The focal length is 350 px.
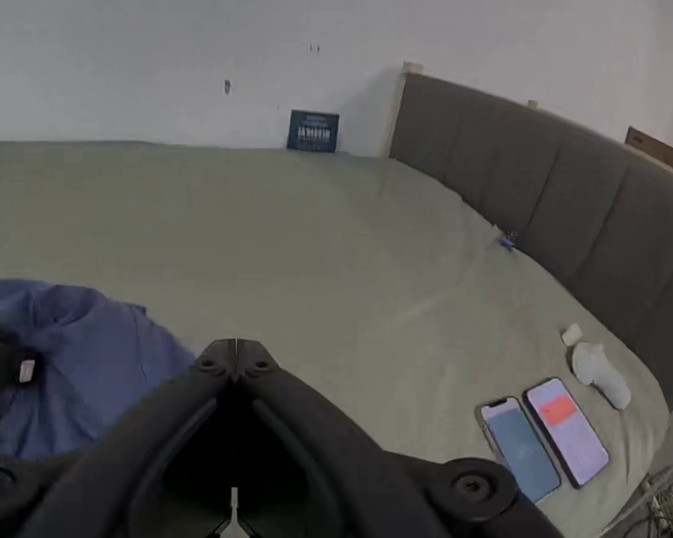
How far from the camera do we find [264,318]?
43.5 cm

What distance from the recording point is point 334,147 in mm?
1181

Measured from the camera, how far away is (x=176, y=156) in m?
0.83

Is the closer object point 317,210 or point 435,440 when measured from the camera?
point 435,440

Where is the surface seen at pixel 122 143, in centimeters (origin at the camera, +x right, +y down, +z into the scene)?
(-62.2, -35.4, 83.7)

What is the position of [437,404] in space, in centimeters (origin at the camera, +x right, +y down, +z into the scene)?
(12.3, 16.0, 39.3)

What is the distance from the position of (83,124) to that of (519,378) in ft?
4.01

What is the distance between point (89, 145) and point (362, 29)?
3.144 feet

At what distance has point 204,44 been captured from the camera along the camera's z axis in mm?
812

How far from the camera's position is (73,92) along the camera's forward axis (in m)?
0.72

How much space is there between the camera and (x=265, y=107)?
1007 mm

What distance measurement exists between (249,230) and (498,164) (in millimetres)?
578

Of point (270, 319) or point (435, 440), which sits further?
point (270, 319)

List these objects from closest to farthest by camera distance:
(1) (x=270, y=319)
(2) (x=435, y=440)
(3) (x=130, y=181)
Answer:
(2) (x=435, y=440)
(1) (x=270, y=319)
(3) (x=130, y=181)

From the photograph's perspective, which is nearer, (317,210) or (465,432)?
(465,432)

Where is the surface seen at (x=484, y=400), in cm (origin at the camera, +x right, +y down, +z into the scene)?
(18.9, 16.7, 40.8)

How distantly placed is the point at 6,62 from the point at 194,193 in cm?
79.4

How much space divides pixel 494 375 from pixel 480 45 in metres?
1.31

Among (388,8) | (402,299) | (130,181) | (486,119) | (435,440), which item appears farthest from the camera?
(388,8)

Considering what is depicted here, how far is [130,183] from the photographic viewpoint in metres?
0.63

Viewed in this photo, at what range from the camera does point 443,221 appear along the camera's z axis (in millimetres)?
747

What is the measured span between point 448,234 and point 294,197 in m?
0.33

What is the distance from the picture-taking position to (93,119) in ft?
2.62
